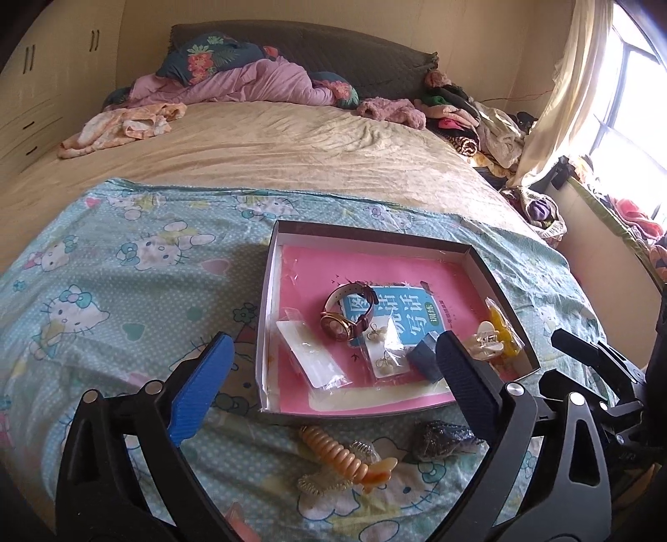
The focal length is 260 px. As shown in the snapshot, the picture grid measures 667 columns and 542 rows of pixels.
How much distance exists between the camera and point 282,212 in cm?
38.6

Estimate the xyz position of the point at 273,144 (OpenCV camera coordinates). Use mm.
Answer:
(-162, -330, 625)

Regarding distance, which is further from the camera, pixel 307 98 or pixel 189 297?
pixel 307 98

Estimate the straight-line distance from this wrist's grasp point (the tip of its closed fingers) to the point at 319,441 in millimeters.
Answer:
99

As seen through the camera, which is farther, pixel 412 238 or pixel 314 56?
pixel 314 56

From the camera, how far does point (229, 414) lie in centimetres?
16.1

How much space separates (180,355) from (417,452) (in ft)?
0.738

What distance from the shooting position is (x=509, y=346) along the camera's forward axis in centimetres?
23.7

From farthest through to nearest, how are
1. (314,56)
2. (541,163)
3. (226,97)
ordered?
(314,56)
(541,163)
(226,97)

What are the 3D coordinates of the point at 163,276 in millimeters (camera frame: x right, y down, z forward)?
(-186, 11, 237)

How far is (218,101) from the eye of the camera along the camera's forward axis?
3.469ft

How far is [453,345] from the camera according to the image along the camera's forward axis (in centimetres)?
9.5

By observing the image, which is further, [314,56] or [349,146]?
[314,56]

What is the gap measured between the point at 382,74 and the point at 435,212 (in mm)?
1664

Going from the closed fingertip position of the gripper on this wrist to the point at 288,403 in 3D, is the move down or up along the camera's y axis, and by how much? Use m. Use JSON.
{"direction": "down", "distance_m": 0.077}

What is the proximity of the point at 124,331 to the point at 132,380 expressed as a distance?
0.067 metres

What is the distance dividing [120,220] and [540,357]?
66.2 cm

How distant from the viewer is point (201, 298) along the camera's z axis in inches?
9.54

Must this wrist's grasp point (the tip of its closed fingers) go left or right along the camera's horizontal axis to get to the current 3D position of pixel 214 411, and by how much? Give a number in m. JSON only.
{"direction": "left", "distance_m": 0.090}

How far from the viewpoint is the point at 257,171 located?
47.7cm

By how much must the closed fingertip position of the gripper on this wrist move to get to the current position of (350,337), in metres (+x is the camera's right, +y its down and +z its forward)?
(0.016, 0.030, 0.100)

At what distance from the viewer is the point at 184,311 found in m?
0.227

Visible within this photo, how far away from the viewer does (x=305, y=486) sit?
0.456 feet

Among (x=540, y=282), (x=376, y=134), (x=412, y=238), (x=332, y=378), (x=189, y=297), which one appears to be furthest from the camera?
(x=376, y=134)

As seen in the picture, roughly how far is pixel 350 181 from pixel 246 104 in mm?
917

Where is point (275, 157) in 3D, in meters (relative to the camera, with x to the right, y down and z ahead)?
(-0.133, -0.251, 0.547)

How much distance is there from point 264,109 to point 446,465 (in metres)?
1.279
